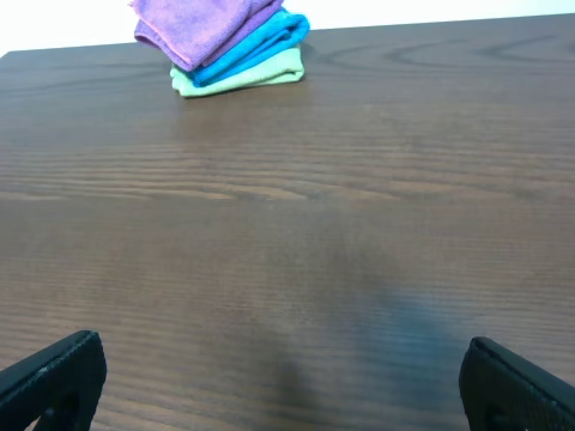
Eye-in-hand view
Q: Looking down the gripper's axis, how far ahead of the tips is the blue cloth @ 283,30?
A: The blue cloth: 419 millimeters.
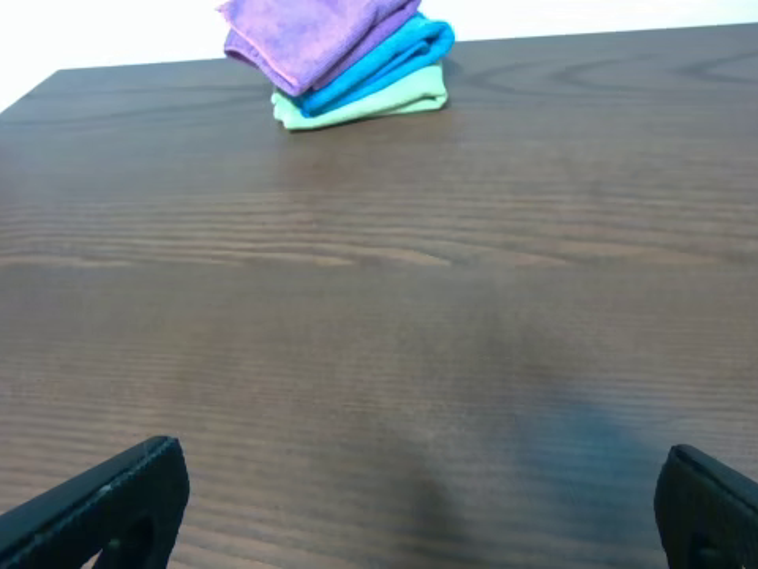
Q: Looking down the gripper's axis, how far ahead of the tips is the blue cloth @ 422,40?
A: The blue cloth: 420 millimeters.
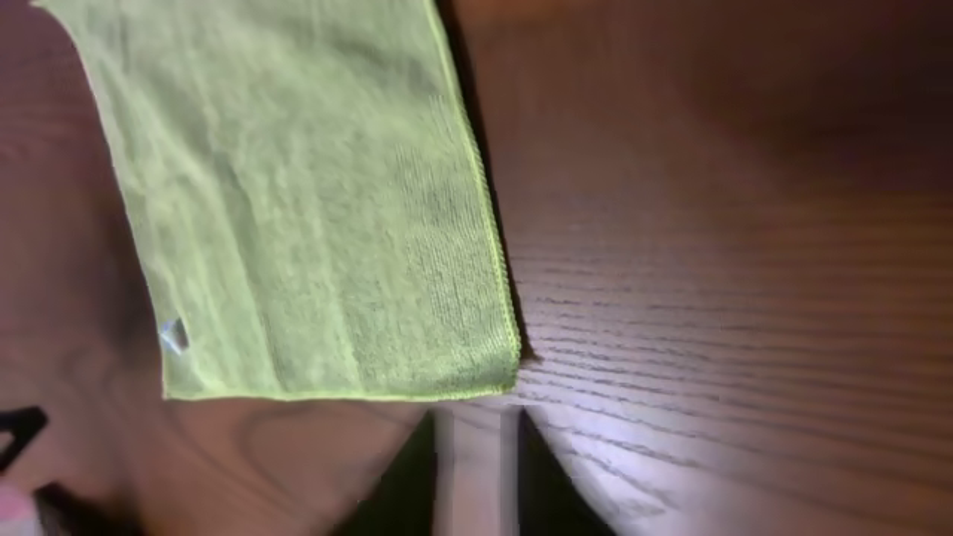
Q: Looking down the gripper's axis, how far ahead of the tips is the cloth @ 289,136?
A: The cloth @ 289,136: 178 millimeters.
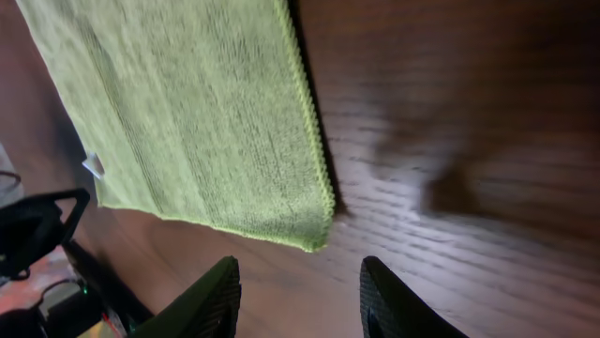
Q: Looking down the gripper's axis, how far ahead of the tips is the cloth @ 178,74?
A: The cloth @ 178,74: 92 millimeters.
